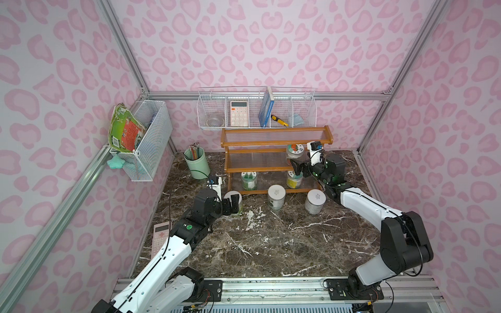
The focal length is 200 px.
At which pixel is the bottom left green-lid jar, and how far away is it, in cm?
(249, 179), 97.2 cm
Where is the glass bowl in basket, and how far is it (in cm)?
(213, 121), 98.0 cm
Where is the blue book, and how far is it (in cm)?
(265, 110), 90.5 cm
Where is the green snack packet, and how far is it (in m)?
(125, 130), 0.752 m
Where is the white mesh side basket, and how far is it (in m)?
(140, 164), 0.740 m
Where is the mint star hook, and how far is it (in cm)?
(116, 162), 63.7 cm
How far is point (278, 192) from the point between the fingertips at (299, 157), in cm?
19.1
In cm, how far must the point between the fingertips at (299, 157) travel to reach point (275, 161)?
26.9
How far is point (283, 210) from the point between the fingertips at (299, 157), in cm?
28.5
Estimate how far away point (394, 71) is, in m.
0.907
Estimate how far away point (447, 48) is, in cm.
70.5
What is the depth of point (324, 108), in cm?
105.3
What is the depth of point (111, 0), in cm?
70.2
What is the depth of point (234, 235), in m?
0.893
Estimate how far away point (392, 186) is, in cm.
100.6
